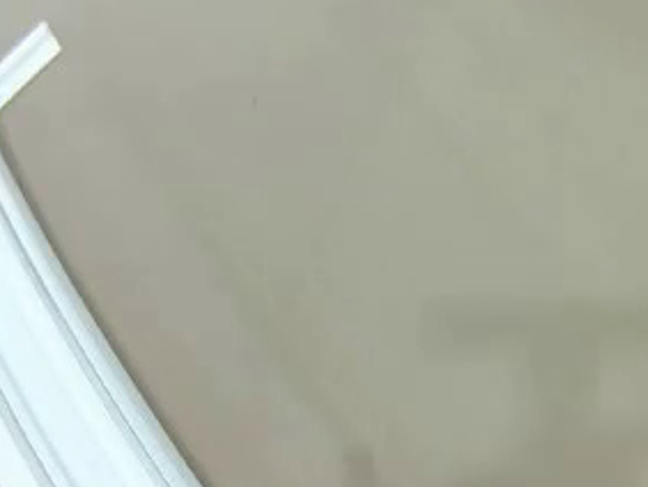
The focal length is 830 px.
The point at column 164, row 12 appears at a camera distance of 11.7 in.
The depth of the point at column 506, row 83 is 9.9 in.
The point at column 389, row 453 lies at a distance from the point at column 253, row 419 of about 1.8 in.
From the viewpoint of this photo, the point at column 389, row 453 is 9.6 in away.
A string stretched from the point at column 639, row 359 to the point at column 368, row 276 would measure 3.4 in.
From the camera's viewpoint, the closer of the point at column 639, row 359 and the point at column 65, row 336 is the point at column 639, row 359.
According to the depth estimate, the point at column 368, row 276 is 10.1 in from the camera.
